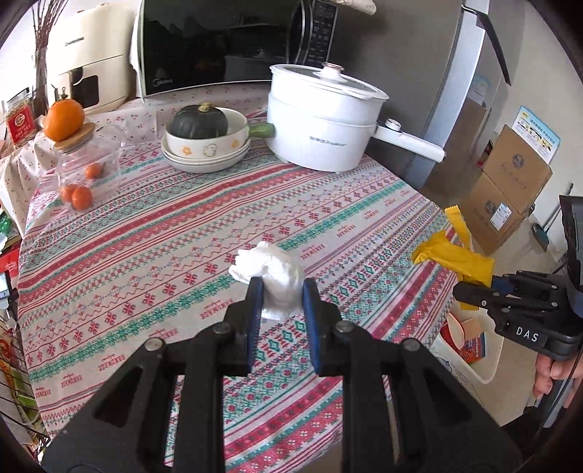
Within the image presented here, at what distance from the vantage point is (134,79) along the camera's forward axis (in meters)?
0.386

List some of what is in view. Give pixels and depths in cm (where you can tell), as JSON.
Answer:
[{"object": "microwave", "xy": [226, 44], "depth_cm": 33.6}, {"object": "white bin", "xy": [470, 358]}, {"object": "crumpled white tissue", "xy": [272, 271], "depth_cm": 12.0}, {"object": "larger orange", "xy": [64, 115]}, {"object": "white electric pot", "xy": [321, 120], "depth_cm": 33.3}, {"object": "patterned tablecloth", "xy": [153, 233], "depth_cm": 27.5}]

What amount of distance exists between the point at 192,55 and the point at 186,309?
45.1 centimetres

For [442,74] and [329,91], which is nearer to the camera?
[329,91]

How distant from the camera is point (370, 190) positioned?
416 mm

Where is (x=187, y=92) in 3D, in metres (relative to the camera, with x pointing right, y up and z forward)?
(-0.215, 0.310, 0.407)

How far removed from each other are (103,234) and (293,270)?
30.3 cm

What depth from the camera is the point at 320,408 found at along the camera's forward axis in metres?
0.164

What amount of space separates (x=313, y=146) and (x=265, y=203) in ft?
0.444

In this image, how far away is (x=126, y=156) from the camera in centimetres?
36.8

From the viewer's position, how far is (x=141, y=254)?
0.819ft

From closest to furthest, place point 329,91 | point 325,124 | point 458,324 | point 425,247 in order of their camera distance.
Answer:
point 425,247
point 329,91
point 325,124
point 458,324

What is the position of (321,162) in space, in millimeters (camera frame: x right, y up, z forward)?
(71, 122, 393)

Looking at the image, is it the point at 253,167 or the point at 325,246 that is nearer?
the point at 325,246

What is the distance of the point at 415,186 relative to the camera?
56.0 centimetres

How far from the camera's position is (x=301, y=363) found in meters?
0.197

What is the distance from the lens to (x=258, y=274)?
0.120 metres

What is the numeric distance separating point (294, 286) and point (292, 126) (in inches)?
12.58
